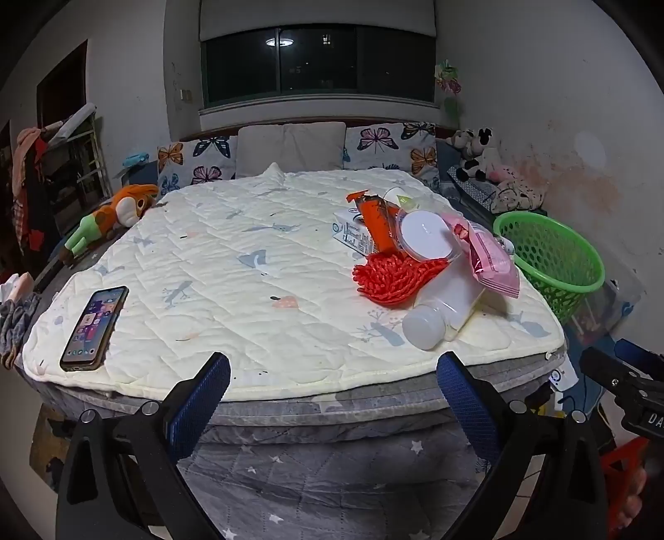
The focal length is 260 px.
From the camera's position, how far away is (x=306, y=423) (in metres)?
0.194

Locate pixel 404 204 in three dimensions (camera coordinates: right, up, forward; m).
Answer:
(0.113, 0.119, 0.369)

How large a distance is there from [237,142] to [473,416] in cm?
149.0

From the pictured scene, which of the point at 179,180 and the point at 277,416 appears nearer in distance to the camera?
the point at 277,416

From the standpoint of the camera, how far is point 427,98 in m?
1.753

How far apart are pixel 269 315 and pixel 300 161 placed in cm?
115.2

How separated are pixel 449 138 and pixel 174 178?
167.0 centimetres

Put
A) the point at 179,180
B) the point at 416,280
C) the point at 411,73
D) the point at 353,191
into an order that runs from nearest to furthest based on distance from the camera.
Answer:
the point at 416,280, the point at 353,191, the point at 179,180, the point at 411,73

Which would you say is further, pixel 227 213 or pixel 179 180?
pixel 179 180

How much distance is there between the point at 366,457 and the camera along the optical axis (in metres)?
0.290

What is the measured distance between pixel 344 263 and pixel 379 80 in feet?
7.243

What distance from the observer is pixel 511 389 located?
20.6cm

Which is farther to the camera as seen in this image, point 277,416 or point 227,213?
point 227,213

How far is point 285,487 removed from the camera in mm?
285

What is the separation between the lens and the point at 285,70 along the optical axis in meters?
1.586

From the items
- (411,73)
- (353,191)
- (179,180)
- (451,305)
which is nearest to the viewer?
(451,305)

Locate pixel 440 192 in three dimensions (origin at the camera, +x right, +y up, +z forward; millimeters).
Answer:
(663, 543, 1380)

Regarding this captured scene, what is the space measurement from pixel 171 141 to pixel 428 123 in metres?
1.645

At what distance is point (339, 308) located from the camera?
0.281 metres

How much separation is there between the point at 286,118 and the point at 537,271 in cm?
207.7

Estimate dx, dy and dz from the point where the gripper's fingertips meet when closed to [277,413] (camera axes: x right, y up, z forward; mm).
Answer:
(-46, -78, 67)

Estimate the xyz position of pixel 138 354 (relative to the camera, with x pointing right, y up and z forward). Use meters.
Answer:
(-0.218, -0.082, 0.220)

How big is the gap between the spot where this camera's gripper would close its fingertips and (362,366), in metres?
0.106

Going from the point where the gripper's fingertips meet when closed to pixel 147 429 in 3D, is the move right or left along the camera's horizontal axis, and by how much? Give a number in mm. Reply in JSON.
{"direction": "left", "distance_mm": 54}

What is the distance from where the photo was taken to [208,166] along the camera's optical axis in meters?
1.167

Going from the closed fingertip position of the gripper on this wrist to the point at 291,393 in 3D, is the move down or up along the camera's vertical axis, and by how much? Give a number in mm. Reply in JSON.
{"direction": "down", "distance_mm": 61}

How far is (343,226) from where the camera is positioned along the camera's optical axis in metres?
0.365
